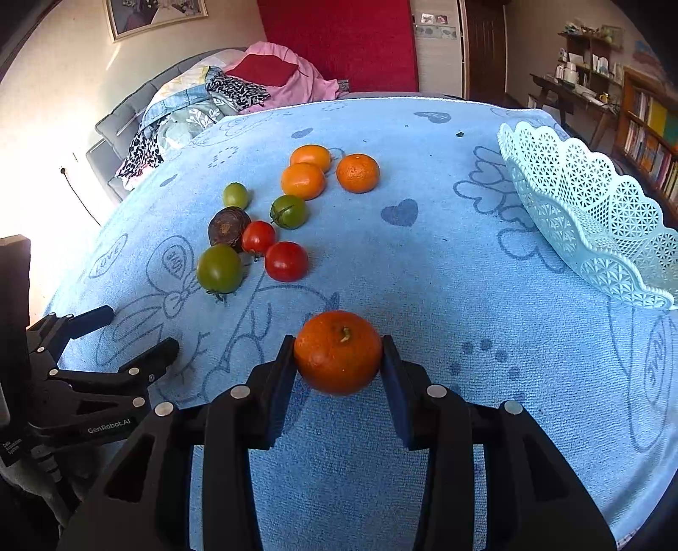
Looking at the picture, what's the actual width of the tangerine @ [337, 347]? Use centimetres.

3.7 centimetres.

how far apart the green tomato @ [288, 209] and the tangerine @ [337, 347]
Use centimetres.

13.3 centimetres.

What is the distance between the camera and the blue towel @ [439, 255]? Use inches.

6.8 inches.

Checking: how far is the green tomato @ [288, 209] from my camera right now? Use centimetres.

19.7 centimetres.

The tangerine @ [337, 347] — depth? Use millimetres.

99 millimetres.

